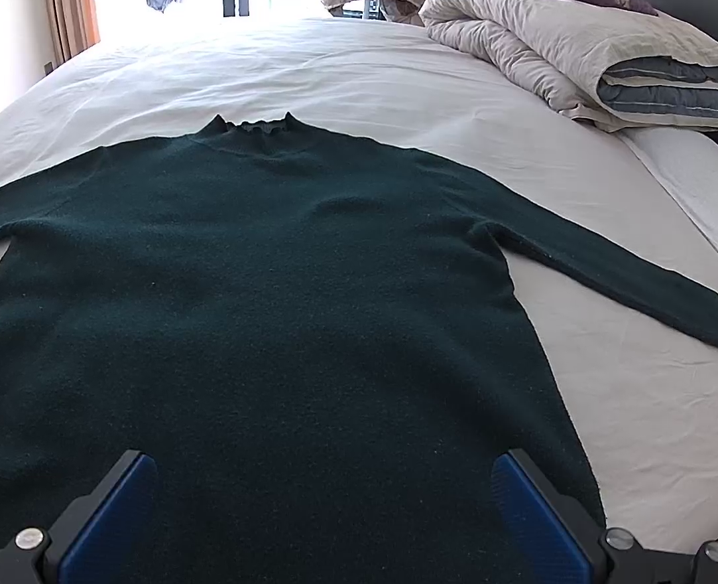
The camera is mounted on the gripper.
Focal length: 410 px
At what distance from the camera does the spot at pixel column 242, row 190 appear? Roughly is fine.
38 centimetres
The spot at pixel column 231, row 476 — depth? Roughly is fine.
20 centimetres
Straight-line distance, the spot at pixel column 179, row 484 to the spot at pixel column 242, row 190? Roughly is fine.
28 centimetres
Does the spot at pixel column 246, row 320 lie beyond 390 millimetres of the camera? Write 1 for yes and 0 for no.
0
